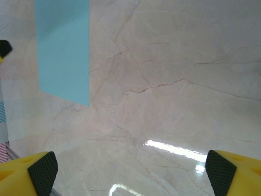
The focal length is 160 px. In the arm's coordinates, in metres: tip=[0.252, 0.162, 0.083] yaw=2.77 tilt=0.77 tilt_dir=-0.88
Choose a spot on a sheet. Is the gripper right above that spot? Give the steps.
Sheet: at (63, 49)
Where the gripper would land: (182, 128)
Offset right in the image ≈ -0.211 m
Offset up in the image ≈ 0.100 m
Image right, in the arm's axes = (cos(yaw), sin(yaw)) = (cos(2.77), sin(2.77)) = (-0.932, 0.363)
Image up, in the arm's axes = (-sin(yaw), cos(yaw)) = (-0.363, -0.932)
Move = offset right × image right + offset up × image up = -0.211 × (-0.932, 0.363) + 0.100 × (-0.363, -0.932) = (0.160, -0.170) m
New position = tip + move = (0.252, 0.162) + (0.160, -0.170) = (0.412, -0.008) m
Length of the move = √(0.160² + (-0.170)²) = 0.233 m
Lined up (within 0.02 m)? 0.233 ≥ 0.02, so no
